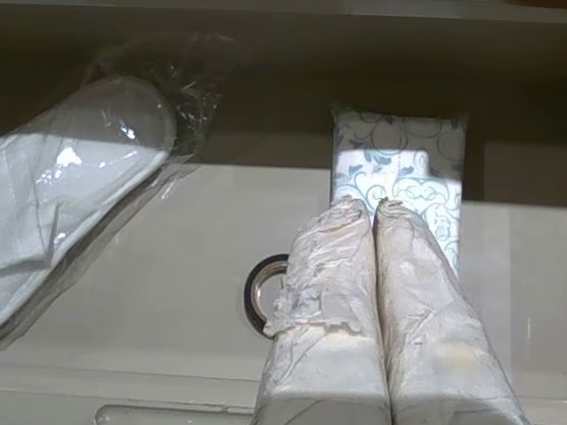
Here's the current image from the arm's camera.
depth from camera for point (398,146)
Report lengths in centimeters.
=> Its depth is about 51.0 centimeters.
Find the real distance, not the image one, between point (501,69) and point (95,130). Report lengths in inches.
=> Somewhere around 12.8 inches.
